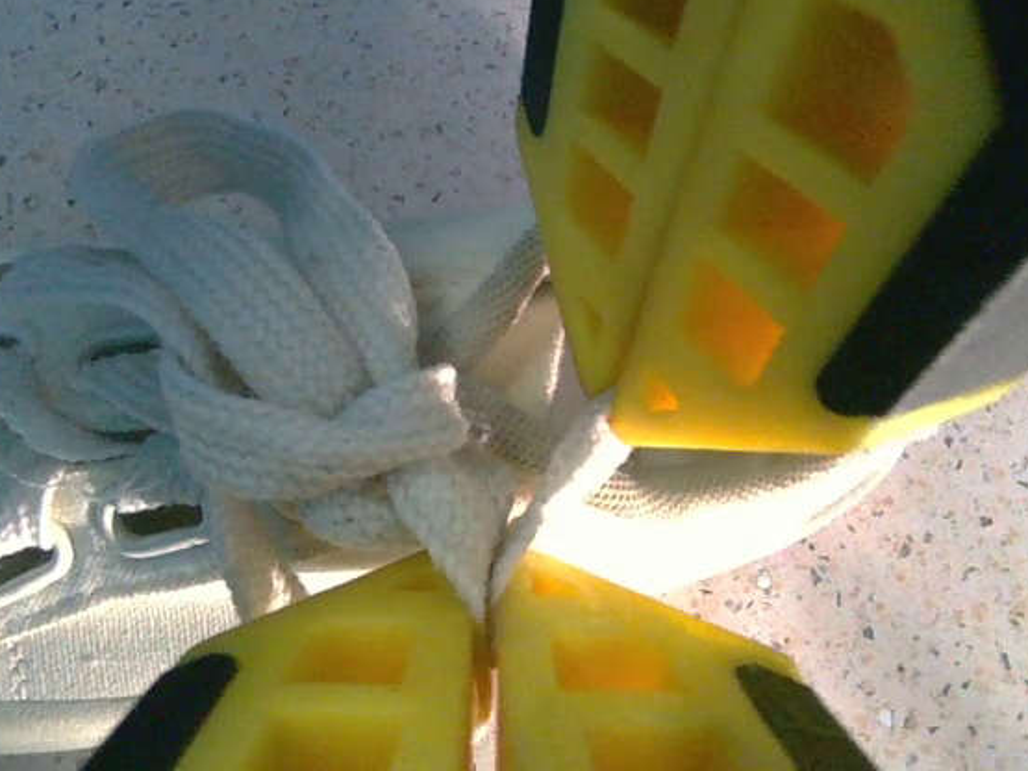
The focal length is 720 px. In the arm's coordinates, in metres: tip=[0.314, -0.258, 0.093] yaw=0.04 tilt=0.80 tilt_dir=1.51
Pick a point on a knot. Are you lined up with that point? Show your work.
Knot: at (358, 436)
Spot straight below the gripper: (452, 579)
Error right in the image ≈ -0.015 m
Error up in the image ≈ 0.016 m
Image right, in the arm's axes = (cos(yaw), sin(yaw)) = (cos(0.04), sin(0.04)) = (0.999, 0.040)
Image up, in the arm's axes = (-sin(yaw), cos(yaw)) = (-0.040, 0.999)
Move = error right * image right + error up * image up = -0.015 * (0.999, 0.040) + 0.016 * (-0.040, 0.999) = (-0.016, 0.015) m
Target = tip + move = (0.314, -0.258) + (-0.016, 0.015) = (0.298, -0.243) m
Length of the move = sqrt((-0.016)^2 + 0.015^2) = 0.022 m
Lined up (within 0.02 m)? 0.022 >= 0.02, so no
